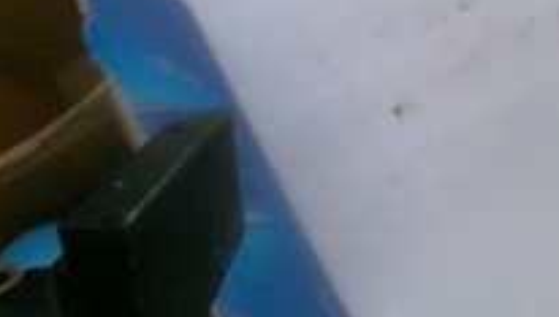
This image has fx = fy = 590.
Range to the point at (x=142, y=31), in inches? About 11 in
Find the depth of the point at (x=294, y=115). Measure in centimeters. About 37 cm
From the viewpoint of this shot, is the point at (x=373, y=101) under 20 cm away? No
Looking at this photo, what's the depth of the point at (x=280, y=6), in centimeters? About 37 cm
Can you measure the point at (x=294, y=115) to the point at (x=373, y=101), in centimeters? About 5 cm
